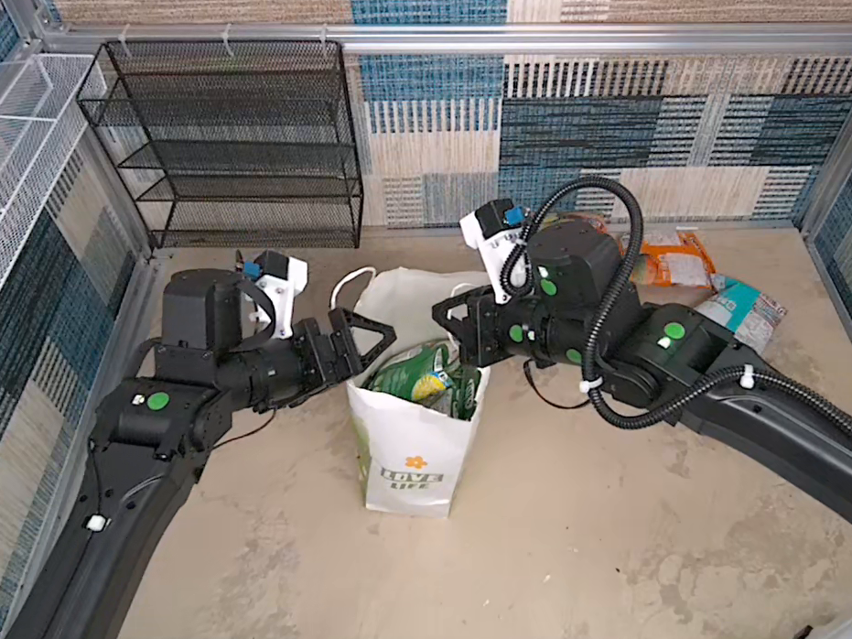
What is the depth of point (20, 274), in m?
0.921
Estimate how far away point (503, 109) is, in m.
1.105
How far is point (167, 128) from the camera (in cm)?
110.7
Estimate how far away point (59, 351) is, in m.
1.004
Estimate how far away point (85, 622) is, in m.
0.420
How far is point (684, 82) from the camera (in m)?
1.079
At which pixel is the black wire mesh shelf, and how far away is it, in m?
(227, 143), 1.129 m
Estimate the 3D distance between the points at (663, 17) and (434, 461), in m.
0.696
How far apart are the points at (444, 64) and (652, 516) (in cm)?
70.3
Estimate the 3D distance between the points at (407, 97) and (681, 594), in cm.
79.3
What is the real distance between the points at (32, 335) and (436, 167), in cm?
65.2
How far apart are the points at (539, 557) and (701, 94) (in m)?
0.742
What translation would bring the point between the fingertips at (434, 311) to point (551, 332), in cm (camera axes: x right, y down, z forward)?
10.3, 1.6, -12.6
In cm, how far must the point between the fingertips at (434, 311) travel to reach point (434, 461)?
18.0
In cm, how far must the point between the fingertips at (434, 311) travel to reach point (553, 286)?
19.9
